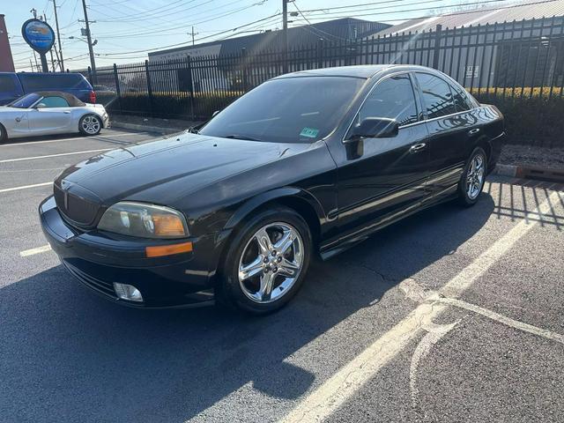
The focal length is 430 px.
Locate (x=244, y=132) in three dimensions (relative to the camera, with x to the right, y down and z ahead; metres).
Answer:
(-0.32, -0.67, 3.63)

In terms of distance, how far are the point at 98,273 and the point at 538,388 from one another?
252 cm

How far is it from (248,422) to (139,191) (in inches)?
56.6

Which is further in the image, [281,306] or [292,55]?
[292,55]

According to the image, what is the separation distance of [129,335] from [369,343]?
153 centimetres

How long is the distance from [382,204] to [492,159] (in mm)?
2452

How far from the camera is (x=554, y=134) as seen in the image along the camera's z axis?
7.28 m

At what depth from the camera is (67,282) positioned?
3461 millimetres

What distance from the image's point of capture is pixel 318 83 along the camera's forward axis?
12.6ft

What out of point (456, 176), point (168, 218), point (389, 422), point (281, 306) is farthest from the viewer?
point (456, 176)

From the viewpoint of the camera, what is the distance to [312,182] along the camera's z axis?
3.00 m

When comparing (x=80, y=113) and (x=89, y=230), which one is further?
(x=80, y=113)

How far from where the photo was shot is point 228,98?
12.0 metres

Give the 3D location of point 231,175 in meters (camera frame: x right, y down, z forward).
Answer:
(-0.32, -0.22, 2.68)

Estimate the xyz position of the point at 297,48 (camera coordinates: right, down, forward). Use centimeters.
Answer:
(39, -416, 1084)

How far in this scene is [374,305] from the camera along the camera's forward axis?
3.05m

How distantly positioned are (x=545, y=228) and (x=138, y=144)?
408cm

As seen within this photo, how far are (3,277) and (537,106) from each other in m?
8.04

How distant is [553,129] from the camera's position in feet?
23.8

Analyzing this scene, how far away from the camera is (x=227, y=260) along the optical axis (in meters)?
2.61

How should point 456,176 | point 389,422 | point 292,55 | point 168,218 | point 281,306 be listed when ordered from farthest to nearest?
point 292,55 > point 456,176 > point 281,306 > point 168,218 > point 389,422

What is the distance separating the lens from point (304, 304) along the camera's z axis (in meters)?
3.08

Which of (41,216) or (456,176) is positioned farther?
(456,176)
